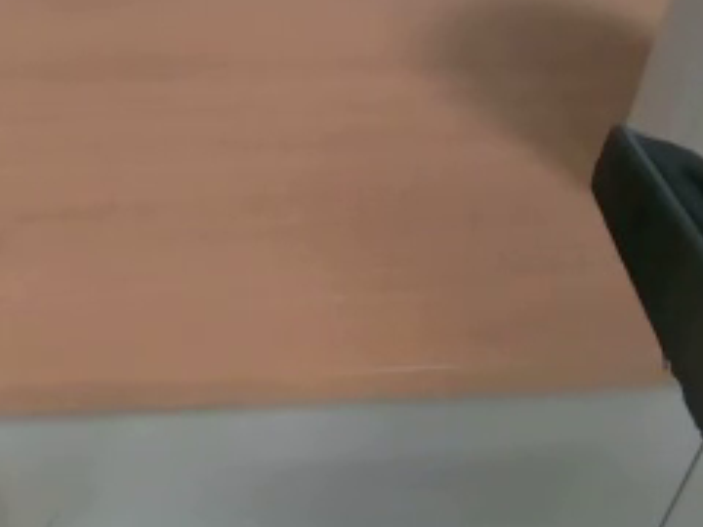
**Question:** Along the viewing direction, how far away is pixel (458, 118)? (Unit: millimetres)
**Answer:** 553 mm

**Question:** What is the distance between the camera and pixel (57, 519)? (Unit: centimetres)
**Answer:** 43.4 cm

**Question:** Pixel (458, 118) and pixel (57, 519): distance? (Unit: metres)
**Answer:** 0.305 m

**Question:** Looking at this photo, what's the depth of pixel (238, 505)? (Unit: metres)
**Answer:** 0.453 m

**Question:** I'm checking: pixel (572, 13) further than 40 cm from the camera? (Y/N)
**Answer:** Y

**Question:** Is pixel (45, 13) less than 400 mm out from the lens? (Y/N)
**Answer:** N

